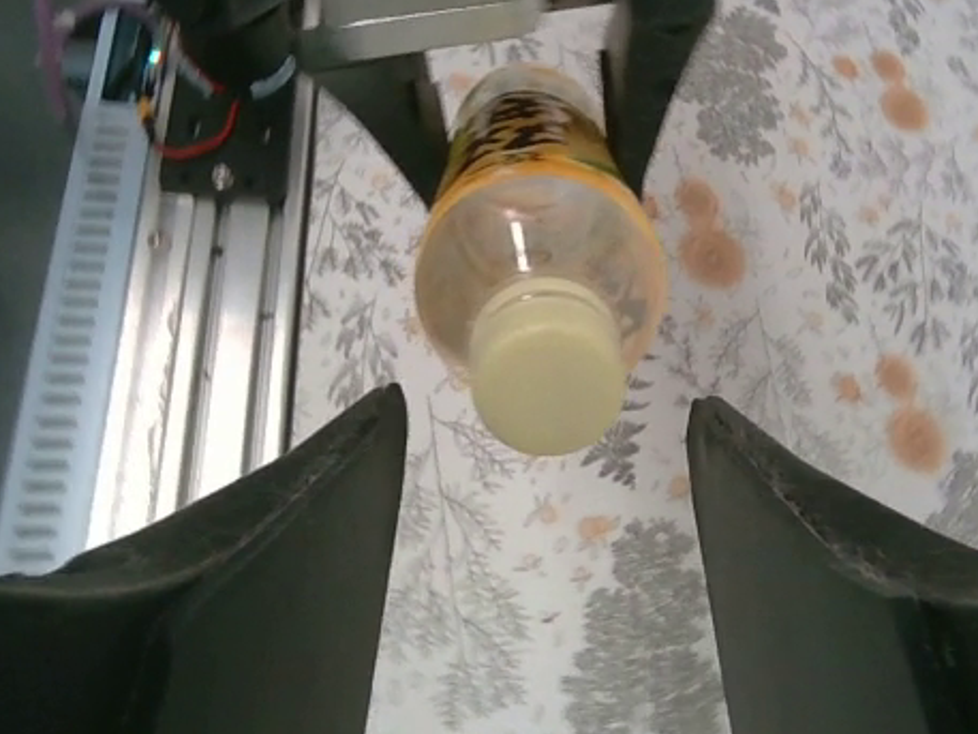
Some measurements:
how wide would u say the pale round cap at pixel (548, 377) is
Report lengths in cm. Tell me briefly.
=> 2.9 cm wide.
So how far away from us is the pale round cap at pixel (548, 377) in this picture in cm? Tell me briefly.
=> 16.0 cm.
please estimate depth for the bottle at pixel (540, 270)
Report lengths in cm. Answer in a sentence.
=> I'd say 18.5 cm.
